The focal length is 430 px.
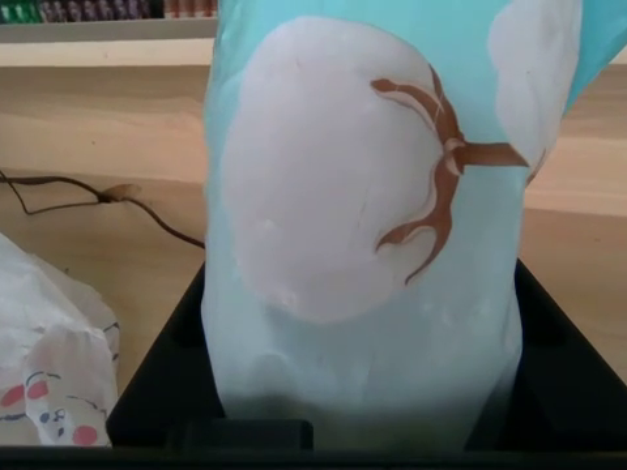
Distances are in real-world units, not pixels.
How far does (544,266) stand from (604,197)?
113 mm

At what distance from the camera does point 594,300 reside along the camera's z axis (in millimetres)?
310

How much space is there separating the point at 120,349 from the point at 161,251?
4.22 inches

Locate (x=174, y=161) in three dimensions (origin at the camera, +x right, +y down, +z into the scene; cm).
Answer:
(-15.8, -8.4, 49.7)

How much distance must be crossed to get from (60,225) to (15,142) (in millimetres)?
207

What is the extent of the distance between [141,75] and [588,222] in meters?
0.460

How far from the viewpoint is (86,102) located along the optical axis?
0.487 m

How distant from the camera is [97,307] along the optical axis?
31.5 centimetres

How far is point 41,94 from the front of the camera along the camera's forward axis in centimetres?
50.3

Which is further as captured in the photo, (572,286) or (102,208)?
(102,208)

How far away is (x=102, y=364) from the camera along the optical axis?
0.873 ft

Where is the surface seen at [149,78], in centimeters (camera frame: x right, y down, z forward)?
(-16.6, -15.9, 44.4)

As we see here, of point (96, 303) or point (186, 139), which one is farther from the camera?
point (186, 139)

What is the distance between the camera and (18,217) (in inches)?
18.23

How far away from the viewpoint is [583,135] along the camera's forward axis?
0.366 metres

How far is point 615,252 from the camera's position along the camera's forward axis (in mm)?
353

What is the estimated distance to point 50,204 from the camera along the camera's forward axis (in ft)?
1.579

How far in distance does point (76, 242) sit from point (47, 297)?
0.130m

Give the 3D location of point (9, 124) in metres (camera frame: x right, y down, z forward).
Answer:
(-0.378, -0.138, 0.547)

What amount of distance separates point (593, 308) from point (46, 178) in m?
0.574

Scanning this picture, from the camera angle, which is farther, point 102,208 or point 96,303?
point 102,208
